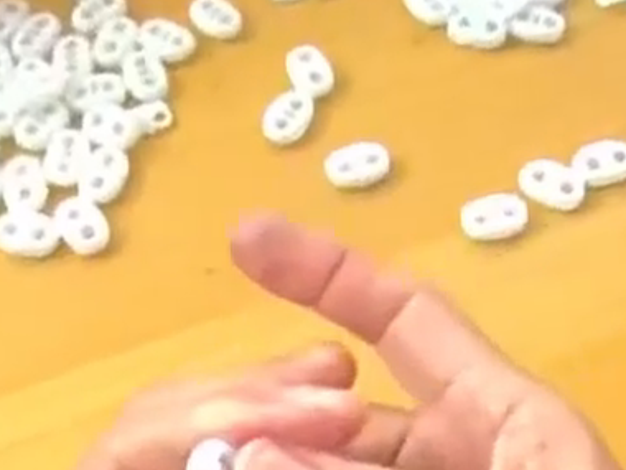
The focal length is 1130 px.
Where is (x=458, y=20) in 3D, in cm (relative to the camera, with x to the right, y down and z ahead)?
(5.6, -8.2, 42.8)

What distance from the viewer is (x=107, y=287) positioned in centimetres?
38.5

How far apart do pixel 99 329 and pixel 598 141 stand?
186 mm

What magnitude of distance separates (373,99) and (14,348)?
15.6cm

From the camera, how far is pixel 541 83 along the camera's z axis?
0.42 m

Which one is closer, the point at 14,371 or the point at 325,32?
the point at 14,371

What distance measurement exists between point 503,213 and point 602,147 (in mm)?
45

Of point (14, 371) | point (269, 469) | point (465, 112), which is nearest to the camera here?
point (269, 469)

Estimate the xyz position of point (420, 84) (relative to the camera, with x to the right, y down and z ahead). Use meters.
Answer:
(0.041, -0.056, 0.421)

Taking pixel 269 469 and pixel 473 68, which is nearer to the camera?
pixel 269 469

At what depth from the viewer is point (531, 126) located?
1.351 ft

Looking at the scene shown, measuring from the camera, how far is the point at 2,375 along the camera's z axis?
0.37m

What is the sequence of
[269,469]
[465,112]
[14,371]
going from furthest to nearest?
[465,112] > [14,371] > [269,469]

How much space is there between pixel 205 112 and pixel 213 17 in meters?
0.04

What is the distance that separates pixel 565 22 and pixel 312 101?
103 mm

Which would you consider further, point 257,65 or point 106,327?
point 257,65

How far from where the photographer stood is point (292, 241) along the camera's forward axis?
0.27 meters

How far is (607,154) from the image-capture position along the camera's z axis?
393 millimetres

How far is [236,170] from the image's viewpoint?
40.1 cm

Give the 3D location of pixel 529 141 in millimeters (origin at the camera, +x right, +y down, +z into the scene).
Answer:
(79, -34, 408)

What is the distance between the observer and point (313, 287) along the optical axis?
268 mm

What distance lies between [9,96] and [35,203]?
0.05 m

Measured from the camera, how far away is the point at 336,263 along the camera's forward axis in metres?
0.27
